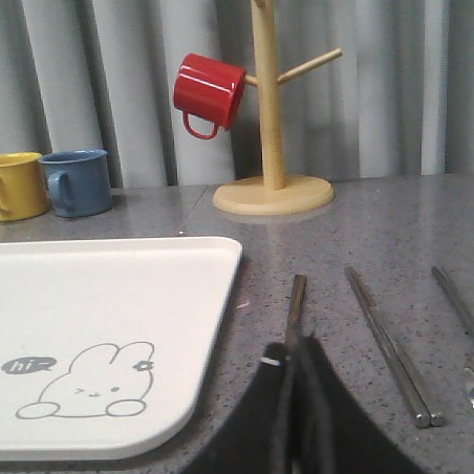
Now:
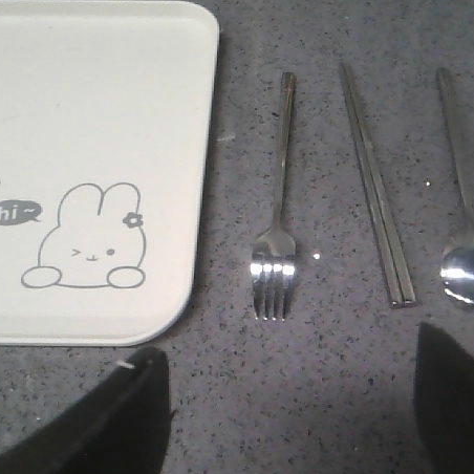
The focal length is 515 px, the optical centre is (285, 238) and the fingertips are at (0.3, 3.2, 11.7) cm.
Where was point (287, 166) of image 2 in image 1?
[298, 325]
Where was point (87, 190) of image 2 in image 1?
[104, 347]
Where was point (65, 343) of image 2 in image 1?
[45, 457]
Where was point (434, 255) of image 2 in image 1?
[457, 384]
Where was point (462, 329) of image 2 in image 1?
out of view
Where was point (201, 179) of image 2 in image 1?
[215, 336]
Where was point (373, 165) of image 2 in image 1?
[382, 321]
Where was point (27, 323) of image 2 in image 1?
[9, 447]
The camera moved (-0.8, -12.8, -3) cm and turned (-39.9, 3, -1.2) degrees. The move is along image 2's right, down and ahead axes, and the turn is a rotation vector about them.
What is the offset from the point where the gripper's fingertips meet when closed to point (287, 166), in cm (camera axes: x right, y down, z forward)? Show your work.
Same point in image 1: (298, 325)
Lens distortion: small
With the camera's turn undone = (298, 325) rotated by (39.9, -3, 1.2) degrees = (272, -63)
Disparity in y = -63 - 166 = -229 px
Pixels from centre = -63 - 238 = -301 px
Depth = (focal length * move down - pixels from centre * move ahead) / disparity = (515 * (-12.8) - (-301) * (-3)) / (-229) = (-6592 - 903) / (-229) = -7495 / (-229) = 32.7 cm
Right of the camera = (x - centre x) * depth / focal length = (287 - 285) * 32.7 / 515 = 0.1 cm
Down from the camera = (y - centre y) * depth / focal length = (166 - 238) * 32.7 / 515 = -4.6 cm
Offset = (right, down, depth) - fingertips = (0.1, -4.6, 32.7) - (0.3, 3.2, 11.7) = (-0.2, -7.8, 21.0) cm
Between the fingers? no
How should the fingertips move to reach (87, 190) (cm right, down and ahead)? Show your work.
Same point in image 1: (104, 347)
Lens distortion: small
With the camera's turn undone = (104, 347) rotated by (39.9, -3, 1.2) degrees = (52, -42)
Disparity in y = -42 - 190 = -232 px
Pixels from centre = -42 - 238 = -280 px
Depth = (focal length * move down - pixels from centre * move ahead) / disparity = (515 * (-12.8) - (-280) * (-3)) / (-232) = (-6592 - 840) / (-232) = -7432 / (-232) = 32.0 cm
Right of the camera = (x - centre x) * depth / focal length = (87 - 285) * 32.0 / 515 = -12.3 cm
Down from the camera = (y - centre y) * depth / focal length = (190 - 238) * 32.0 / 515 = -3.0 cm
Offset = (right, down, depth) - fingertips = (-12.3, -3.0, 32.0) - (0.3, 3.2, 11.7) = (-12.6, -6.2, 20.3) cm
Between the fingers? no
